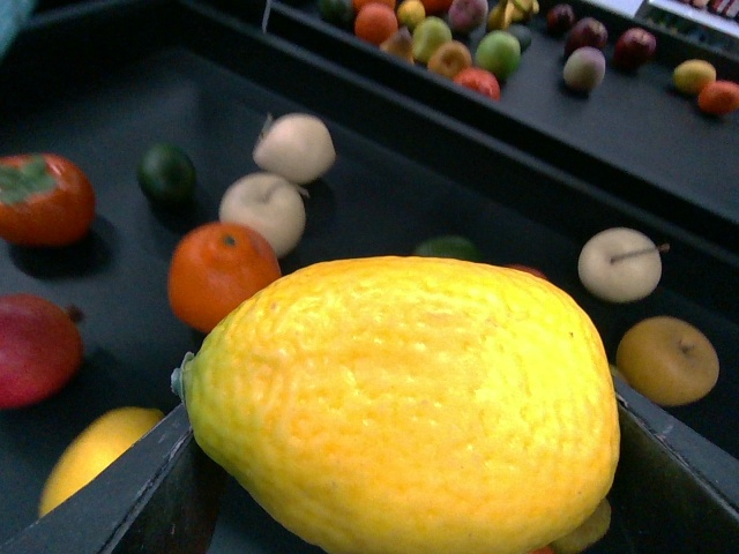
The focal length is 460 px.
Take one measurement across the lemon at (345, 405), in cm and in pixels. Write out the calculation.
Real span ≈ 7.3 cm
Opposite edges: (184, 405), (617, 405)
Span in pixels = 617 - 184 = 433 px
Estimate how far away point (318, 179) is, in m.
0.617
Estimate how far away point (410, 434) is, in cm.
6.4
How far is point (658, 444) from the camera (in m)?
0.074
